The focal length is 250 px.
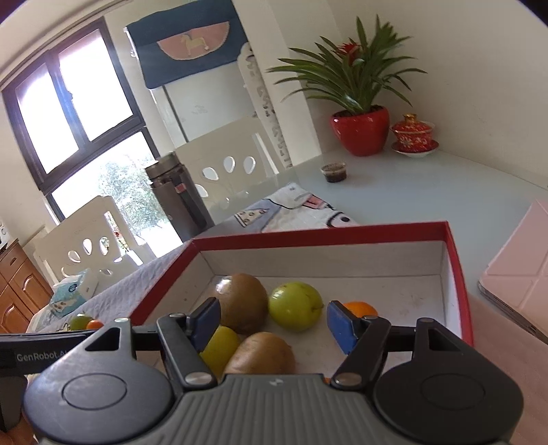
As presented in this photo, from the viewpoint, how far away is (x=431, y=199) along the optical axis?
0.363 metres

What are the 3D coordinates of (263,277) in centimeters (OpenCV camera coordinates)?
(-1.3, 4.3, 31.6)

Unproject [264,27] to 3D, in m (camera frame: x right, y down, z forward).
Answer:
(-0.025, -0.627, 0.550)

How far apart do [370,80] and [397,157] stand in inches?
7.63

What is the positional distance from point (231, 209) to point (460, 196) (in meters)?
0.474

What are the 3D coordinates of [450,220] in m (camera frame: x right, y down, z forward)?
(0.256, -0.031, 0.307)

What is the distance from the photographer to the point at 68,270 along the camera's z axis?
24.58 inches

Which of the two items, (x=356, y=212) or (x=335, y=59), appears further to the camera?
(x=335, y=59)

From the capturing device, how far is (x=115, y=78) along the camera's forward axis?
1.281 metres

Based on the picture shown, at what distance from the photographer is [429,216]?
332mm

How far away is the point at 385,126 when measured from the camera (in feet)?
1.746

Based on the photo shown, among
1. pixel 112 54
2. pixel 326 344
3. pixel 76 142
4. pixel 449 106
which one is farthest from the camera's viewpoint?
pixel 76 142

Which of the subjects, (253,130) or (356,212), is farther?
(253,130)

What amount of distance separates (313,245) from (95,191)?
199.3cm

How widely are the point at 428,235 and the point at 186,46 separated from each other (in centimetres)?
116.8

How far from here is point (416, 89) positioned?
0.462 meters

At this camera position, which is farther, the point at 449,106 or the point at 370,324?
the point at 449,106

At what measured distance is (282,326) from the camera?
227mm

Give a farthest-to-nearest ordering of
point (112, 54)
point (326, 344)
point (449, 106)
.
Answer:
point (112, 54), point (449, 106), point (326, 344)

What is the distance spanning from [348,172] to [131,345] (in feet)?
1.826

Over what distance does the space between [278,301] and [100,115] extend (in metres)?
1.952

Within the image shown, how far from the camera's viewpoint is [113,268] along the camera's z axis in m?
0.571

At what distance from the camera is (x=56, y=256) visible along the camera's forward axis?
23.59 inches
